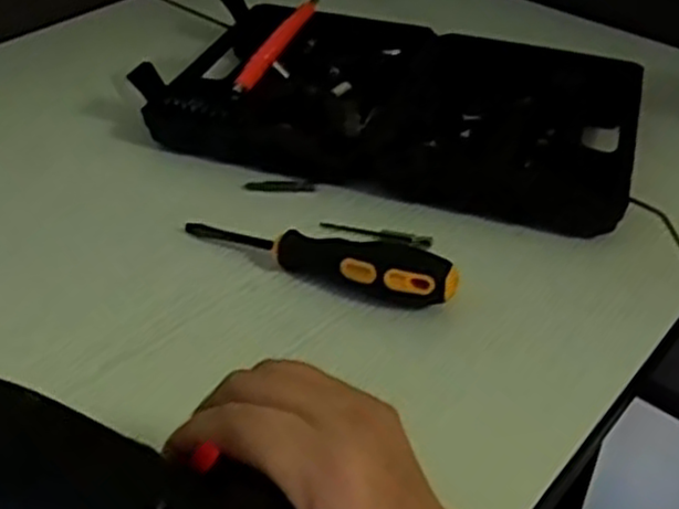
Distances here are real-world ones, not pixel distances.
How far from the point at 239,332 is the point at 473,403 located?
0.133 metres

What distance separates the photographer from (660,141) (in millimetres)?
632

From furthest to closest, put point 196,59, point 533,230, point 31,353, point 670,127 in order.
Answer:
1. point 196,59
2. point 670,127
3. point 533,230
4. point 31,353

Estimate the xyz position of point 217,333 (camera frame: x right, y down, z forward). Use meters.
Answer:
(-0.067, 0.043, 0.445)

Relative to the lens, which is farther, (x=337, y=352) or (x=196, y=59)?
(x=196, y=59)

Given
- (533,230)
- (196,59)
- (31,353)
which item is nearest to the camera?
(31,353)

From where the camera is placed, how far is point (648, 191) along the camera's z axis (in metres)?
0.673

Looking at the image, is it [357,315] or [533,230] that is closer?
[357,315]

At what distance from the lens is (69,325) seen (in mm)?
452

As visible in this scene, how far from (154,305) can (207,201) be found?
0.316ft

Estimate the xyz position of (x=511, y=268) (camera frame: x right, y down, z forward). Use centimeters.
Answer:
(10.1, 0.8, 47.3)

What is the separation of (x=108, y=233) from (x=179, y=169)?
2.88 inches

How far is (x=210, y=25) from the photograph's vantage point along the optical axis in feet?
2.375

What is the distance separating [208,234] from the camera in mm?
503

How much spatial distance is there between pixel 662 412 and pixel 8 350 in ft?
1.477

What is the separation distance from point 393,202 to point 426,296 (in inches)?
4.09

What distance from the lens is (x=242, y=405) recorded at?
26.8 cm

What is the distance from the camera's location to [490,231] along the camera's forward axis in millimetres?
505

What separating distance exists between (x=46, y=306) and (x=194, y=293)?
0.083 meters

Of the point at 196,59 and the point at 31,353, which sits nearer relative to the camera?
the point at 31,353

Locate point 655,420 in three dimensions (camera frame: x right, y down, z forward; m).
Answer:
(0.236, 0.124, 0.602)

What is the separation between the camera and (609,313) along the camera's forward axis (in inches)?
18.25

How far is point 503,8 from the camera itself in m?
0.784
